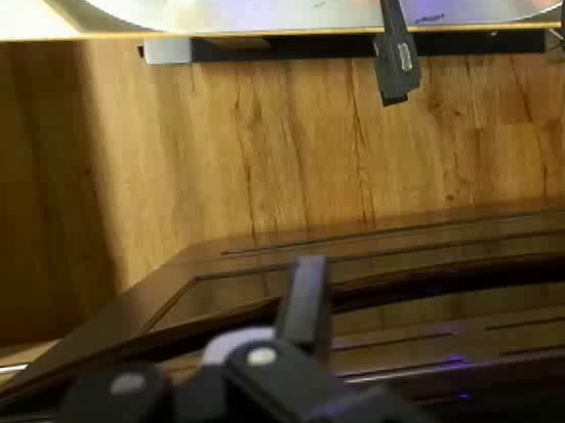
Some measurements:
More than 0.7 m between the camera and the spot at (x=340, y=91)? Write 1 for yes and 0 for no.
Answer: 1
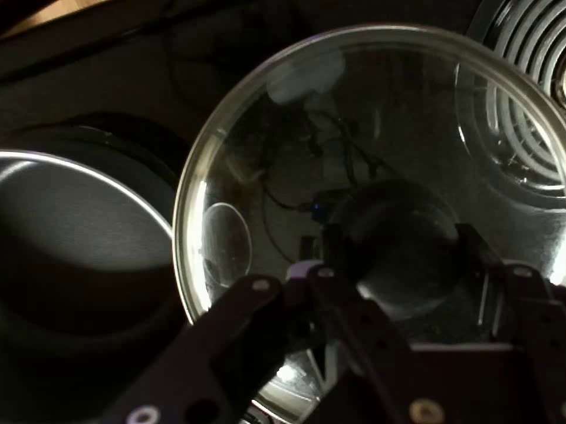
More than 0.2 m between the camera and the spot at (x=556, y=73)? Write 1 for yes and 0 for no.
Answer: 1
